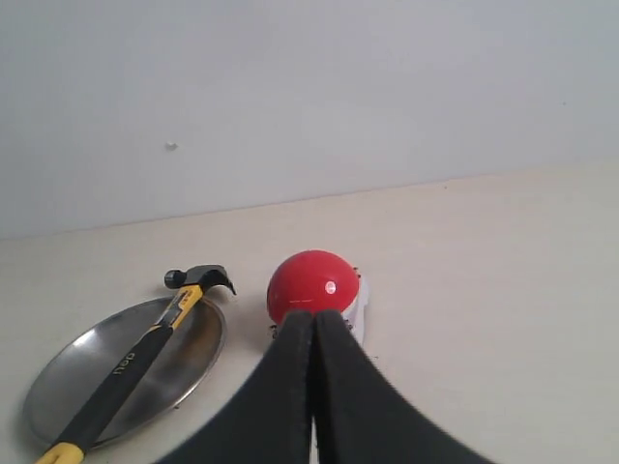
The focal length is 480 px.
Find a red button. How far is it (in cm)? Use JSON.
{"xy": [311, 285], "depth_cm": 42.4}
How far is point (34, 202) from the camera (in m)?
0.883
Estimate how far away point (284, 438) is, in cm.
6.6
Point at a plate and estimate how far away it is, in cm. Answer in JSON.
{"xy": [73, 372], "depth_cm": 50.4}
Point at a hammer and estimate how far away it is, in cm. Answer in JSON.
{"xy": [126, 377], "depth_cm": 43.4}
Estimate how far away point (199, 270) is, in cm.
58.3
